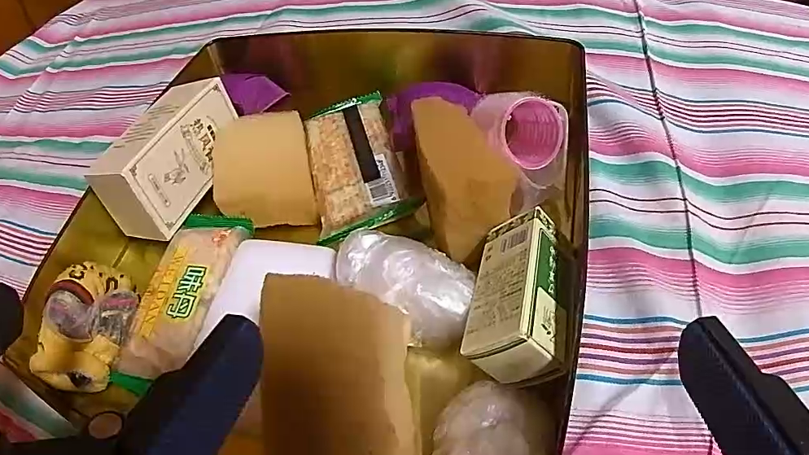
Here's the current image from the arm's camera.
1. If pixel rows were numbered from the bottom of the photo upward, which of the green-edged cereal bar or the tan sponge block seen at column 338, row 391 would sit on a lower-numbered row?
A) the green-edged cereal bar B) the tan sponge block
B) the tan sponge block
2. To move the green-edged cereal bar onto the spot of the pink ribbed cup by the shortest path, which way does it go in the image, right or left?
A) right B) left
A) right
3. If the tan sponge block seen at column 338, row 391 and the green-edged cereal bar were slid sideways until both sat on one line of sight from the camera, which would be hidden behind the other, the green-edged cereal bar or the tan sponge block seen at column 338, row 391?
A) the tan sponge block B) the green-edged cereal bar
B) the green-edged cereal bar
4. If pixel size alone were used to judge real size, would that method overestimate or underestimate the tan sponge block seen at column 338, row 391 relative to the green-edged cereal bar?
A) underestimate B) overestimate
B) overestimate
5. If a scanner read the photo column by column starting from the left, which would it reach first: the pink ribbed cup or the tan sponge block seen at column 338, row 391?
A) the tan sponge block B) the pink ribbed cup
A) the tan sponge block
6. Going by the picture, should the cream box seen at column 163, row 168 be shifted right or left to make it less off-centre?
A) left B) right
B) right
